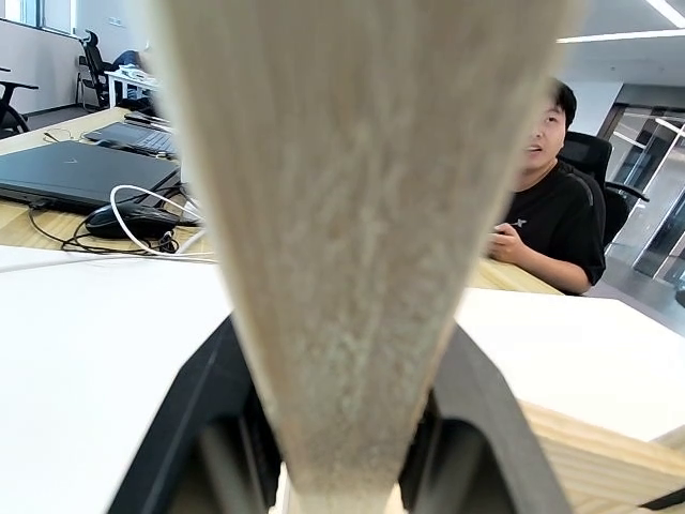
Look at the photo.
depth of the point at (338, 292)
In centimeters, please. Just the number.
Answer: 4
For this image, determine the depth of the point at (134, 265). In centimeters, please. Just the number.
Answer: 38
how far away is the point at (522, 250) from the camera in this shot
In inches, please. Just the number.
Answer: 33
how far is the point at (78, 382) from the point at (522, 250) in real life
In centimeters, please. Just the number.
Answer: 91
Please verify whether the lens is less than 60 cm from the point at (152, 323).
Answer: yes
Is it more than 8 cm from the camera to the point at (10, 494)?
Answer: yes
